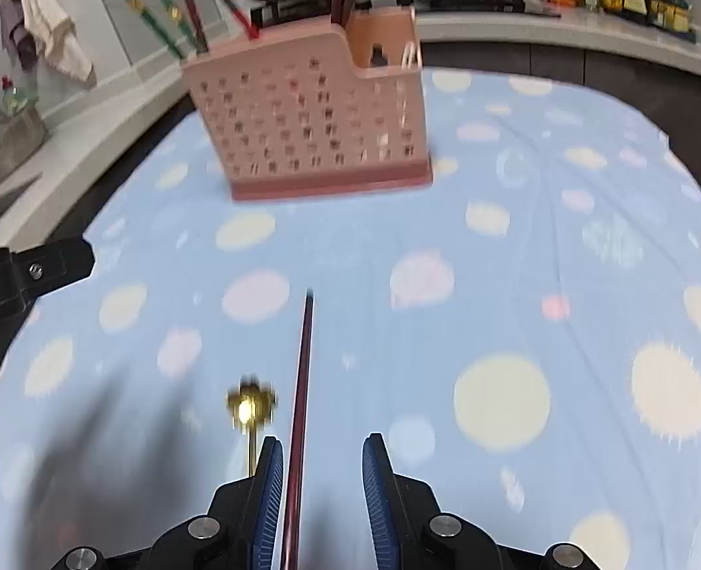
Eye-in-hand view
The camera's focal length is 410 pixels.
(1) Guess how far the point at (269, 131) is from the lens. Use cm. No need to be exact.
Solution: About 31 cm
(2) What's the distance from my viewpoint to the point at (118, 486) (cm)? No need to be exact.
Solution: About 19 cm
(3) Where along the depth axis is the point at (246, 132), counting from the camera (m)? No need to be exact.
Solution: About 0.31 m
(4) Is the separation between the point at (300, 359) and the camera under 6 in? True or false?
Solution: False
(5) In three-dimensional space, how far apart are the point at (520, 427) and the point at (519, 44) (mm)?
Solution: About 756 mm
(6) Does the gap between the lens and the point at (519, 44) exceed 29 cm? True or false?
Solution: True
